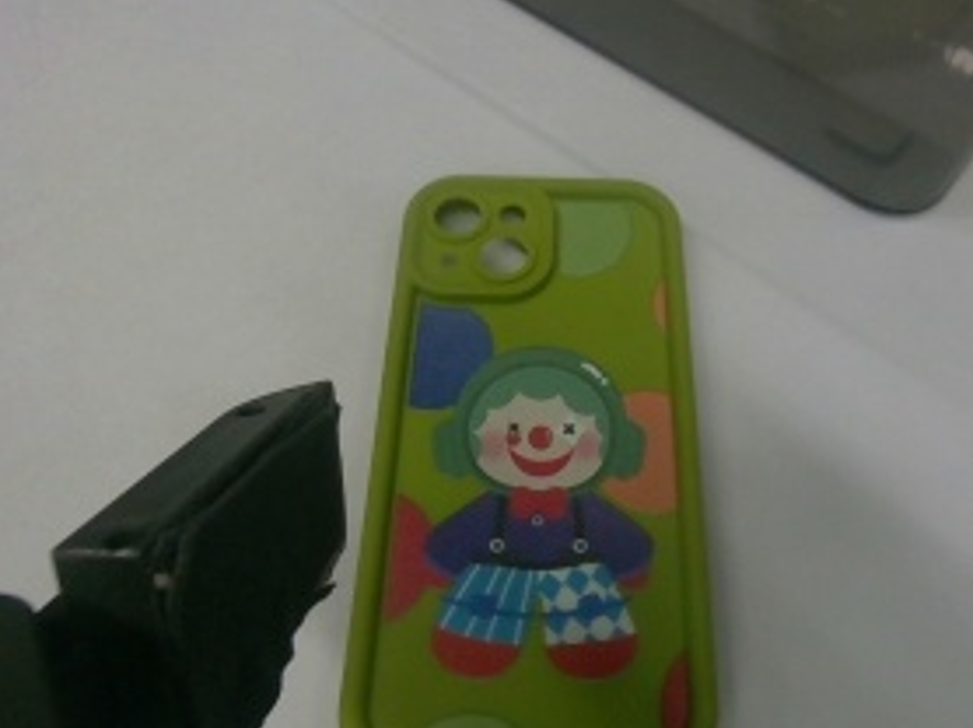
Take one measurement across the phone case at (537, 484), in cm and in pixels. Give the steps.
Physical span ≈ 7.4 cm
Edge pixels: (372, 484), (698, 484)
Apparent span = 698 - 372 = 326 px
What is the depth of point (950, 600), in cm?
17.6
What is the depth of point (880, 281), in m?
0.217
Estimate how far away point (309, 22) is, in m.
0.255
